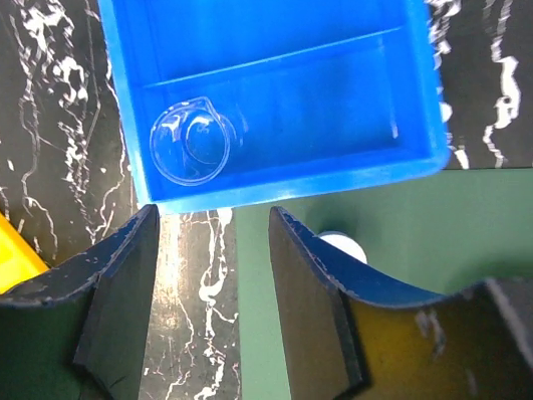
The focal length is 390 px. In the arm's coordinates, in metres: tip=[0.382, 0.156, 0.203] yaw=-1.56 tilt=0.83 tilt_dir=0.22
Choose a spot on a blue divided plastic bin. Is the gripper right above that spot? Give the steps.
Blue divided plastic bin: pixel (290, 22)
Where the gripper would land: (256, 179)
Gap right in the picture ≈ 0.020 m
Gap up in the picture ≈ 0.120 m
Picture right, in the arm's axes = (cos(yaw), sin(yaw)) = (cos(-1.56), sin(-1.56)) = (0.011, -1.000)
Picture up, in the arm's axes = (-sin(yaw), cos(yaw)) = (1.000, 0.011)
Move = gap right × picture right + gap up × picture up = 0.020 × (0.011, -1.000) + 0.120 × (1.000, 0.011) = (0.120, -0.019) m
Target = tip + move = (0.382, 0.156) + (0.120, -0.019) = (0.502, 0.137) m
Distance to move = √(0.120² + (-0.019)²) = 0.121 m
Lined up (within 0.02 m)? 0.121 ≥ 0.02, so no
